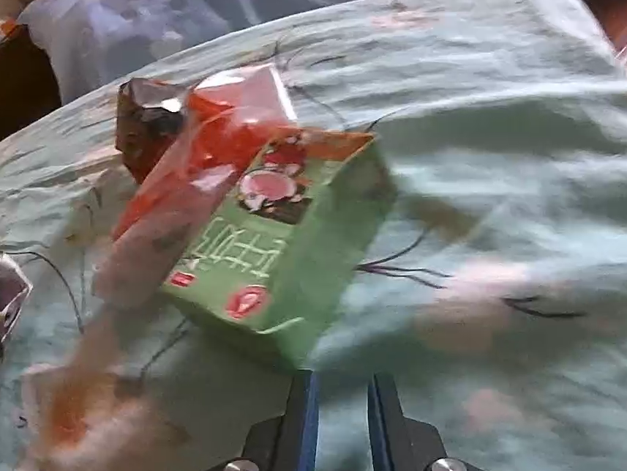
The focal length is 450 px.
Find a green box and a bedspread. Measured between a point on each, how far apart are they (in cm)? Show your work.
Green box: pixel (264, 276), depth ≈ 13.3 cm
Bedspread: pixel (532, 170), depth ≈ 16.5 cm
Difference across the image ≈ 10.7 cm
Depth difference = 16.5 − 13.3 = 3.2 cm
Straight-line distance = √(difference across the image² + depth difference²) = √(10.7² + 3.2²) = 11.2 cm
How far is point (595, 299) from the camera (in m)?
0.127
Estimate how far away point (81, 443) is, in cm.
15.7
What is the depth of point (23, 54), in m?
1.500
